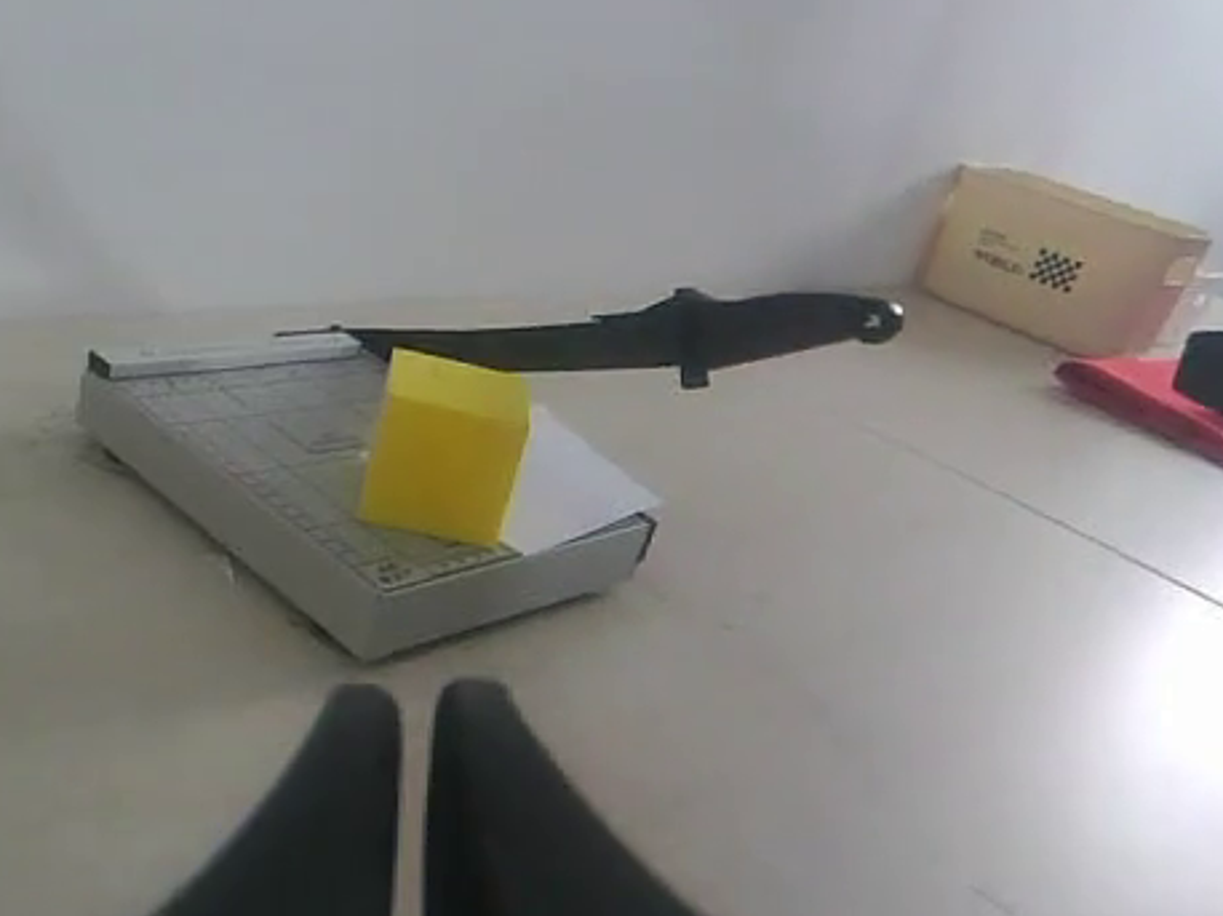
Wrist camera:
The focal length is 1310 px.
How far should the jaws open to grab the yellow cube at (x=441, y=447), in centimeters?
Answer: approximately 6.1 cm
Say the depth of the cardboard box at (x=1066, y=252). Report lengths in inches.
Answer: approximately 52.1 in
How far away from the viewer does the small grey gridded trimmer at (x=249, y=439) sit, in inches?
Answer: approximately 23.5 in
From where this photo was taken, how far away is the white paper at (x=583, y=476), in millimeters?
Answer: approximately 639 mm
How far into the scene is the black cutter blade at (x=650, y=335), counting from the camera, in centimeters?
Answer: approximately 60.6 cm
